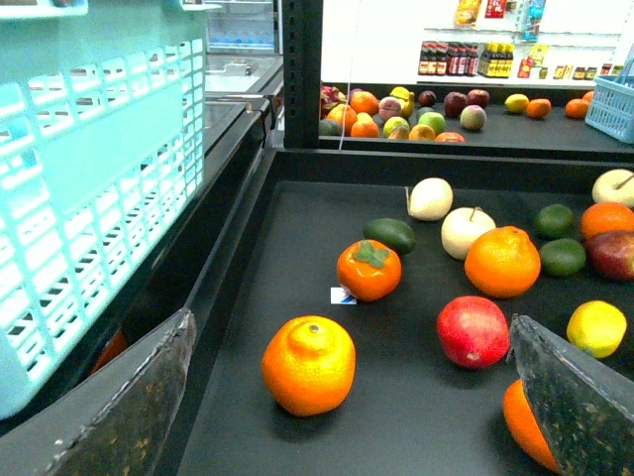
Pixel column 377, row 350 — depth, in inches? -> 20.6 inches
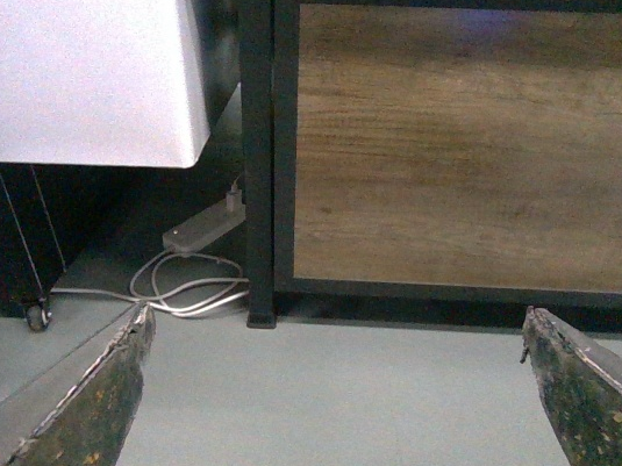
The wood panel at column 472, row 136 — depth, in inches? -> 23.6 inches
